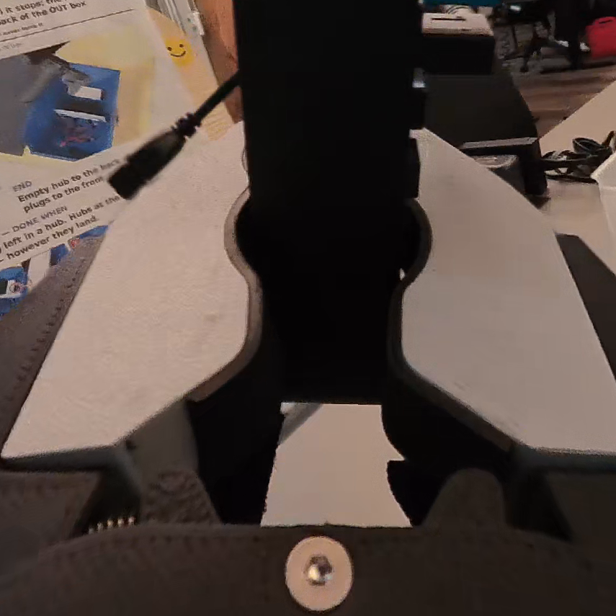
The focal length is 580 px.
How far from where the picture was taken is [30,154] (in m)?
0.364

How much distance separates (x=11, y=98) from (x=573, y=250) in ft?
1.237

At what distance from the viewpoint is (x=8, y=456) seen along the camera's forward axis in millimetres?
70

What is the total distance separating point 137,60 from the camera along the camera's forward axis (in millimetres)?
400

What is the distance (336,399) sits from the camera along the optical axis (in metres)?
0.114

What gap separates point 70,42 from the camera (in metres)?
0.376

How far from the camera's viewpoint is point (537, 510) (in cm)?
6.8

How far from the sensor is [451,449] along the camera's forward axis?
0.074 m

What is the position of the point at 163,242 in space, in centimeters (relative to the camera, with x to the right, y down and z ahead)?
(-2.3, -1.1, 9.3)

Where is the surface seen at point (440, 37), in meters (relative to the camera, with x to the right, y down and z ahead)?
(0.023, -0.046, 0.090)

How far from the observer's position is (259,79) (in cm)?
7.2

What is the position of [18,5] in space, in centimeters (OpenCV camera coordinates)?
(-19.3, -20.0, 35.8)

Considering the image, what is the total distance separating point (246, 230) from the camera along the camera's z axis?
3.89 inches
